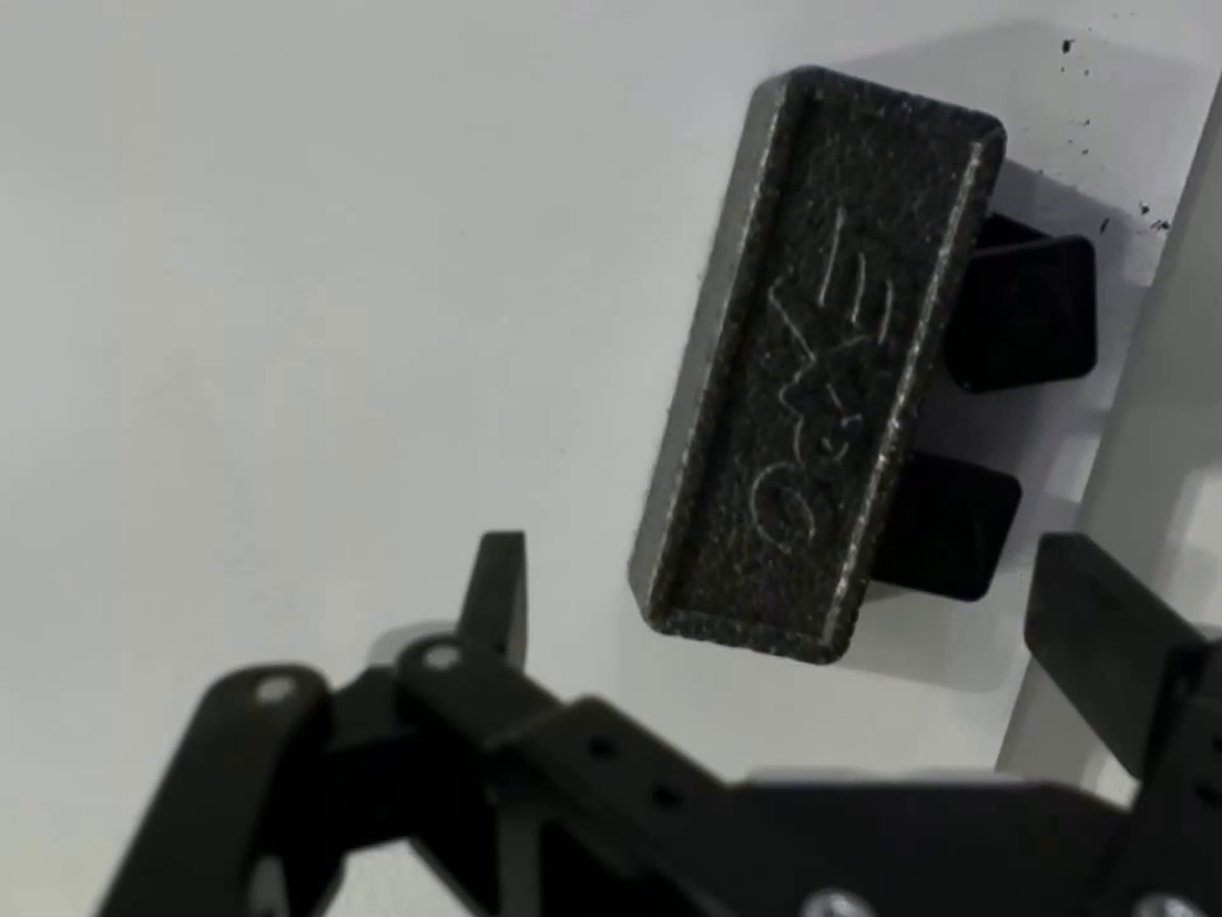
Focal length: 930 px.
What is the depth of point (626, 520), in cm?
23.8
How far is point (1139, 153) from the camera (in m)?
0.23
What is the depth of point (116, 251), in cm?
21.5
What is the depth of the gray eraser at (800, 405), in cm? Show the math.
Actual span ≈ 12.5 cm
Opposite edges: (734, 645), (888, 87)
Apparent span = √((888 − 734)² + (645 − 87)²) = 579 px
Depth = focal length × actual span ÷ apparent span = 930 × 12.5 ÷ 579 = 20.1 cm
